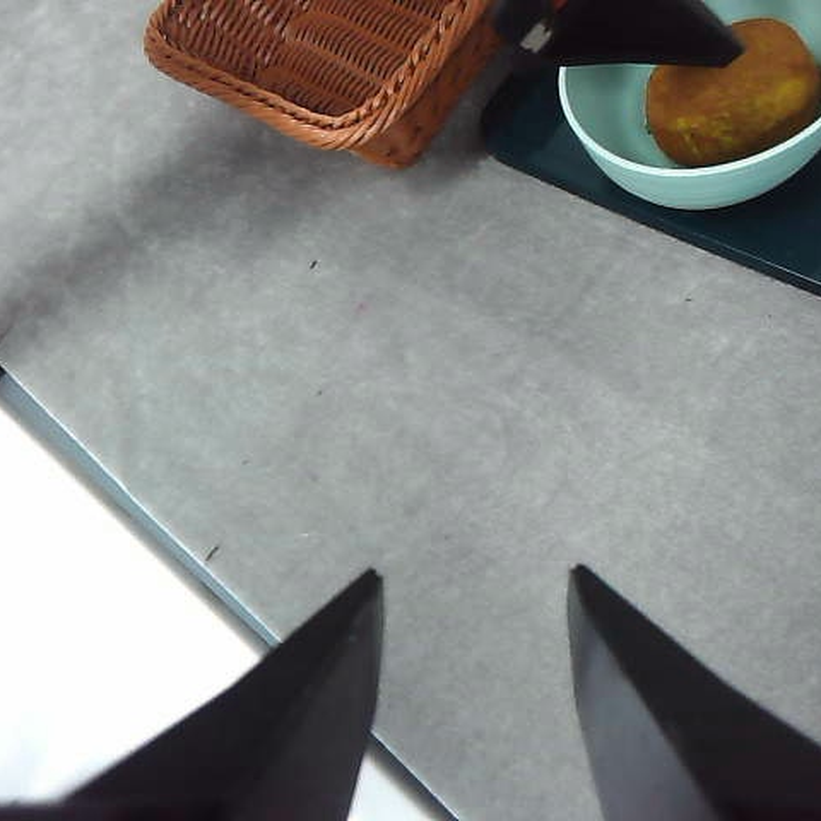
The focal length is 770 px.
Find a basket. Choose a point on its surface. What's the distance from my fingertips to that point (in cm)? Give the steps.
Where the fingertips would meet: at (477, 593), depth ≈ 12.3 cm
Basket: at (365, 77), depth ≈ 44.4 cm
Ahead = object depth − fingertip depth = 44.4 − 12.3 = 32.1 cm
Right of the fingertips ≈ -6.2 cm
Down from the fingertips ≈ -21.9 cm
Total distance = √(ahead² + right² + down²) = √(32.1² + (-6.2)² + (-21.9)²) = 39.4 cm
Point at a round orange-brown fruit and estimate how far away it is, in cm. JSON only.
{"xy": [710, 115], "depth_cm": 31.8}
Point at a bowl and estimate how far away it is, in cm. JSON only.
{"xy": [601, 94], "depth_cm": 34.9}
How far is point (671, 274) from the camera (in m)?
0.348
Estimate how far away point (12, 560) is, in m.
0.404
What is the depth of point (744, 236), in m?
0.339
